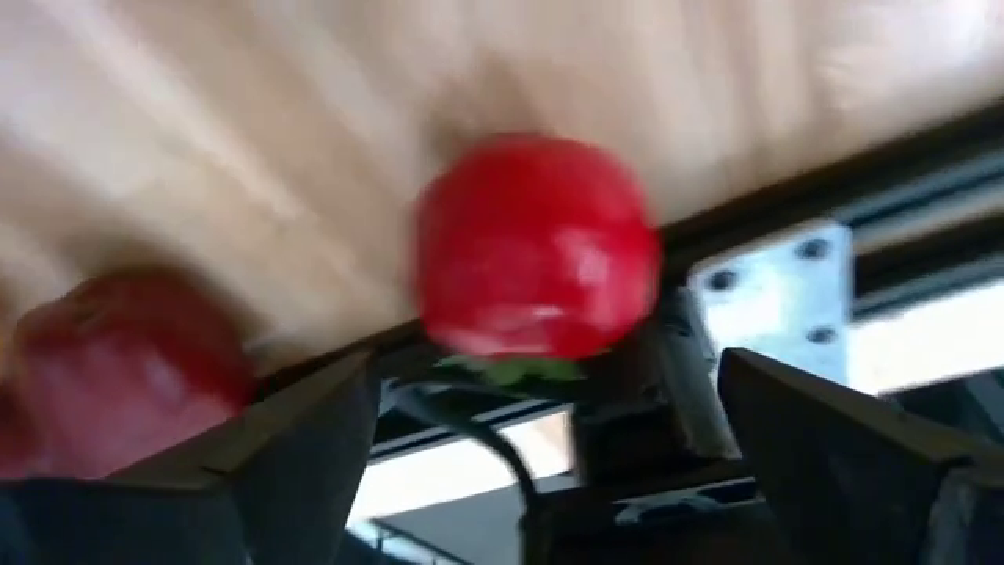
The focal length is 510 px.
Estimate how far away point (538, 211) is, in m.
0.12
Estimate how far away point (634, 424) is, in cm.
14.9
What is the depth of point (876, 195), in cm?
16.1
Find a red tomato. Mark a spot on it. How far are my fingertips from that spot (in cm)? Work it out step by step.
Where the fingertips would meet: at (560, 372), depth ~ 10.9 cm
Red tomato: at (538, 266), depth ~ 12.0 cm
Ahead = object depth - fingertip depth = 12.0 - 10.9 = 1.1 cm
Right of the fingertips ~ -0.4 cm
Down from the fingertips ~ -2.3 cm
Straight-line distance = sqrt(ahead**2 + right**2 + down**2) = sqrt(1.1**2 + (-0.4)**2 + (-2.3)**2) = 2.6 cm
